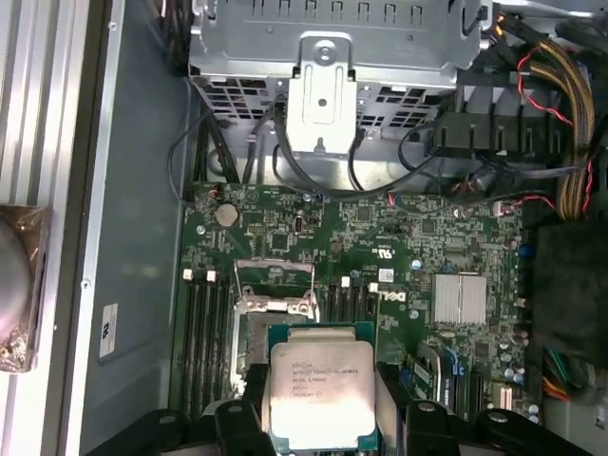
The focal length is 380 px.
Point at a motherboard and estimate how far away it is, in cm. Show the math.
Position in the image: (421, 266)
Opposite edges: (176, 299), (519, 304)
Apparent size = sqrt((519 - 176)^2 + (304 - 299)^2) = 343 px
Real size ≈ 30.4 cm
Depth = focal length * real size / apparent size = 380 * 30.4 / 343 = 33.7 cm
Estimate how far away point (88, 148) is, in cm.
19.5
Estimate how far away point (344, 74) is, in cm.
26.5
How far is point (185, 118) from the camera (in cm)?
33.9
